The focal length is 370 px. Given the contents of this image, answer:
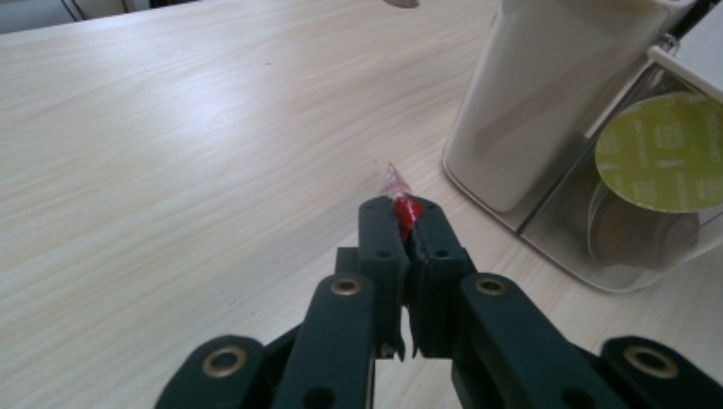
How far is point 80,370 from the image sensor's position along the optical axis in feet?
0.485

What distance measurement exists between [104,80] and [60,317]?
0.596 ft

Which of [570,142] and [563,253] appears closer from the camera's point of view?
[570,142]

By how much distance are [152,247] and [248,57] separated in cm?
19.4

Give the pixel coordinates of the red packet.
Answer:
[403,205]

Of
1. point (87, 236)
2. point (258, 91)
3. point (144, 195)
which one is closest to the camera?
point (87, 236)

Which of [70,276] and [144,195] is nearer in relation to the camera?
[70,276]

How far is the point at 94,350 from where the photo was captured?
6.03 inches

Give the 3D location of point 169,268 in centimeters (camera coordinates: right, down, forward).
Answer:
(-9.4, 3.1, 18.1)

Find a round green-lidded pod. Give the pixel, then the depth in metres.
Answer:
(660, 154), 0.151 metres

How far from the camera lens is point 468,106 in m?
0.215

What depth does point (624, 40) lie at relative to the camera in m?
0.140

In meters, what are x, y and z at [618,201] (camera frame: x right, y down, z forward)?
(0.124, -0.001, 0.178)

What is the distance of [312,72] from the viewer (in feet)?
1.027

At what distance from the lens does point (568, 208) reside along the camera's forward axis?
20.5 cm

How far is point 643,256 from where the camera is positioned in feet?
0.607

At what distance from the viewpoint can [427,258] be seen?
8.0 centimetres

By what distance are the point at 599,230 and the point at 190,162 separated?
0.236 metres

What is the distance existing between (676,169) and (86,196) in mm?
283
